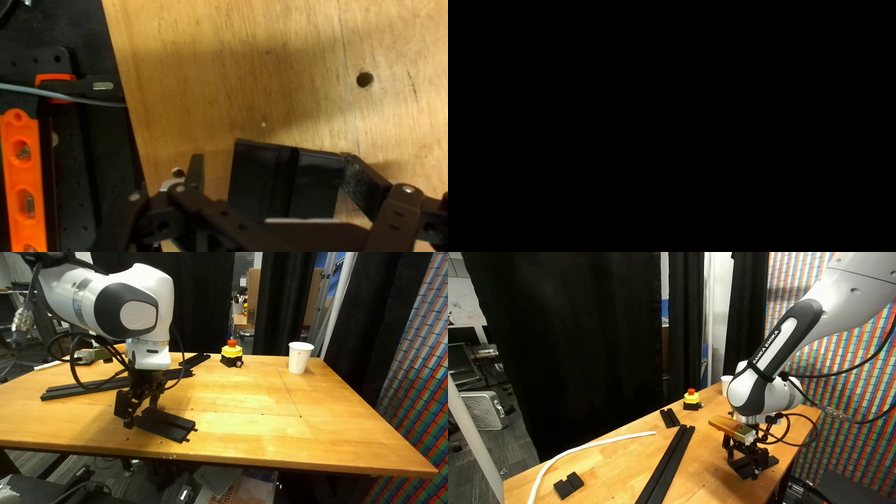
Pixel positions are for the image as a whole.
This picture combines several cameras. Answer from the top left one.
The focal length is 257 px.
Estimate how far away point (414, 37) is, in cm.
14.5
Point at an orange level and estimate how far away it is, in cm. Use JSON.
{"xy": [22, 182], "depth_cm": 25.0}
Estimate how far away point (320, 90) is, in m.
0.156
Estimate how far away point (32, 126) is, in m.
0.239
